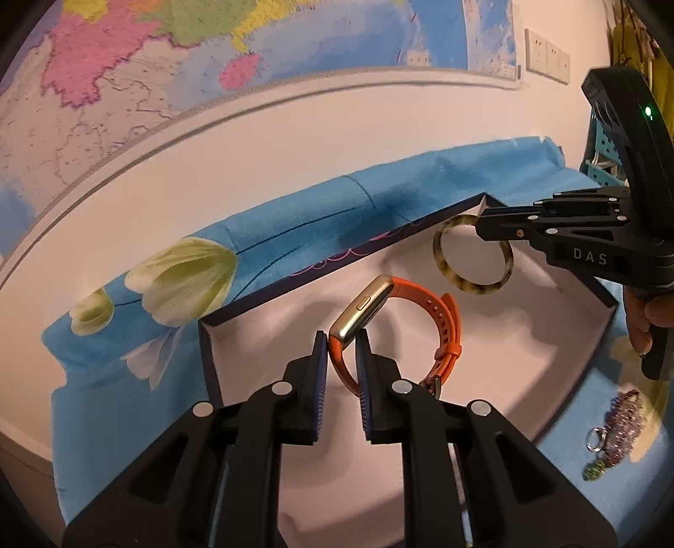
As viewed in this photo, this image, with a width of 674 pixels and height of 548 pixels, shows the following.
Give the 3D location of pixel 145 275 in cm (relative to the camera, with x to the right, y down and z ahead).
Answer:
(-19.4, 0.4, 20.7)

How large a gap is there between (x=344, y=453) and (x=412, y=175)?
27.7cm

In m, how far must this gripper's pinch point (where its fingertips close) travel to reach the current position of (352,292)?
0.076

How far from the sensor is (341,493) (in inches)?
4.24

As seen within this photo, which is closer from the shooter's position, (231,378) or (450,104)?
(231,378)

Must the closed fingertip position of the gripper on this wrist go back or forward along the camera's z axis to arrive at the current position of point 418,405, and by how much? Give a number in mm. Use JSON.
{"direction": "back", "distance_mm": 67}

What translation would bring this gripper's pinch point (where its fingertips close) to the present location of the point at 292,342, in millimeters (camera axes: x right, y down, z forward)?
(-33, 16, 52)

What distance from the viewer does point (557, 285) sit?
0.180 meters

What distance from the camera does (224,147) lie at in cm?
19.3

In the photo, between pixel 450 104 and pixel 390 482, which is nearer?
pixel 390 482

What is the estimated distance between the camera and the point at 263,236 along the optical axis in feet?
0.790

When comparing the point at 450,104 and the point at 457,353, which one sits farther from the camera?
the point at 450,104

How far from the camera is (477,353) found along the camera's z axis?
0.513 ft

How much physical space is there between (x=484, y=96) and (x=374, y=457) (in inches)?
16.88

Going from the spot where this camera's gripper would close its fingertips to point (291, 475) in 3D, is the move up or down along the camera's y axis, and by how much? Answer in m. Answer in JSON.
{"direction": "down", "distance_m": 0.086}

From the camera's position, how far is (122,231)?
0.185 m

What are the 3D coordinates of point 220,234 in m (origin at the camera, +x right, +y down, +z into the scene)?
(-0.113, -0.035, 0.226)

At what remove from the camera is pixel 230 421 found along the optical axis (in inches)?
2.51

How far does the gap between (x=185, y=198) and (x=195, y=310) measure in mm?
117

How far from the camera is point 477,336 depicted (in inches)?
6.51

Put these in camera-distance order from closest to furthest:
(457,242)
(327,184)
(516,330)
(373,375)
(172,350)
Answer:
(373,375)
(516,330)
(172,350)
(457,242)
(327,184)

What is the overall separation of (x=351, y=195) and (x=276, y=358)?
0.173 m

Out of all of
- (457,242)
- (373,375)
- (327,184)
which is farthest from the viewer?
(327,184)

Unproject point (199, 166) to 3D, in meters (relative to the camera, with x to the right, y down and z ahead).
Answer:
(-0.124, -0.094, 0.192)

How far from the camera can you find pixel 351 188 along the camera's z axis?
0.257m

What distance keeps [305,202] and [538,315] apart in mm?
239

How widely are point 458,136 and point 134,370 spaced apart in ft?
1.526
